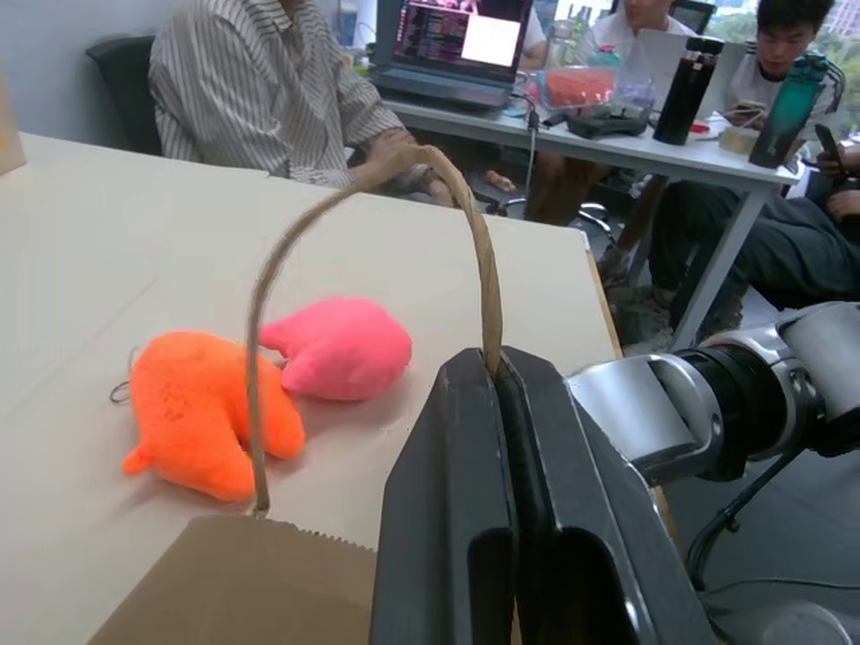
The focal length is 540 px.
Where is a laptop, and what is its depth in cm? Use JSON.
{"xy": [444, 50], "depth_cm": 132.7}
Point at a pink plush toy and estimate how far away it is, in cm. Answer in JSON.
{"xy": [347, 350], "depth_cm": 34.6}
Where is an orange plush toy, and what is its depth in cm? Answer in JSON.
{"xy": [190, 399], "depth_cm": 30.7}
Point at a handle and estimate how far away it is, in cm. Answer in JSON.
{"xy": [493, 350], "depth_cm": 8.9}
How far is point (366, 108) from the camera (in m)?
1.14
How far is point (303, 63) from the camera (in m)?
1.06
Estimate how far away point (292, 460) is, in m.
0.35
